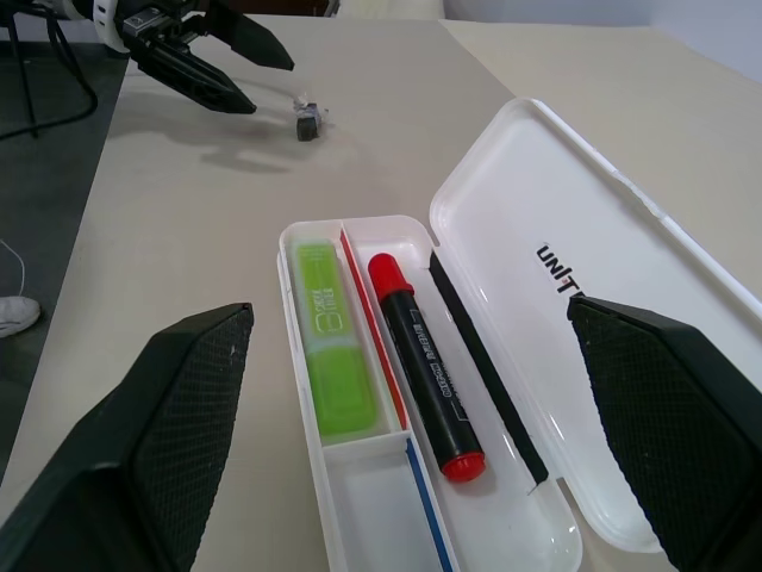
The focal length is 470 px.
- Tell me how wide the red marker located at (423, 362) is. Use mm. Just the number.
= 17
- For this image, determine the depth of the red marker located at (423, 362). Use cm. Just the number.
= 22.1
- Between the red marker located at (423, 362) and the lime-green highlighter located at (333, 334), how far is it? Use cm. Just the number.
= 4.4
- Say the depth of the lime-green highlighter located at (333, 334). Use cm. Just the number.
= 22.2
